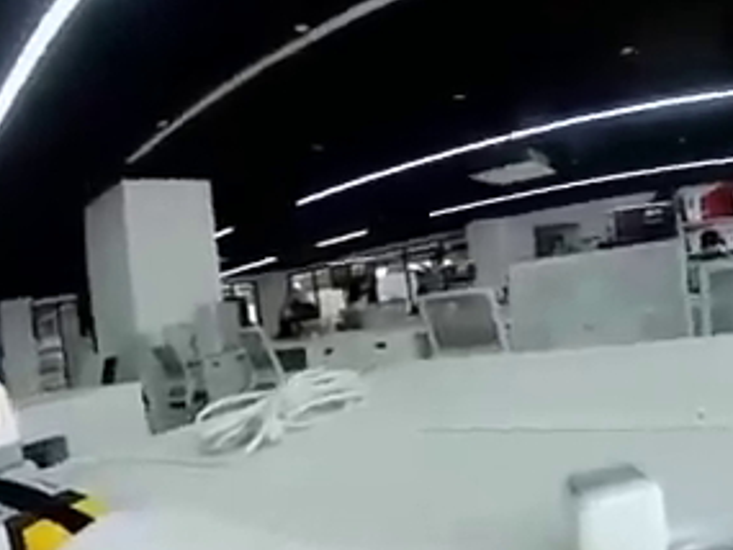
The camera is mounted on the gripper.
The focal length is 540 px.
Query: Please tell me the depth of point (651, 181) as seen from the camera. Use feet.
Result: about 14.5 feet
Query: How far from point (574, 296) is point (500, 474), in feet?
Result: about 3.3 feet
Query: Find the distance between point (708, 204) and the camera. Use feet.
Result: about 13.6 feet
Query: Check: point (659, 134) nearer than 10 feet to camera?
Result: no
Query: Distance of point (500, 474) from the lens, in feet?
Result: about 1.1 feet
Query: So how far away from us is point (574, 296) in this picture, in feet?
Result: about 4.1 feet
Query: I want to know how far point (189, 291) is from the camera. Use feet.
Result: about 14.2 feet
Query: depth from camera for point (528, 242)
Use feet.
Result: about 14.7 feet
